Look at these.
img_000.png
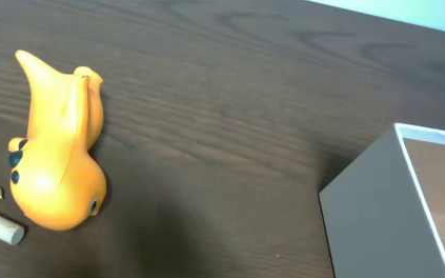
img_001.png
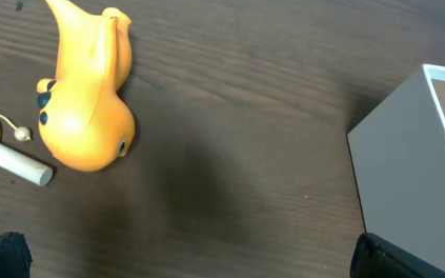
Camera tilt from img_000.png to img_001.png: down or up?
down
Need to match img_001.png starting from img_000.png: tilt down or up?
down
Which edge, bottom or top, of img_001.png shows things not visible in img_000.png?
bottom
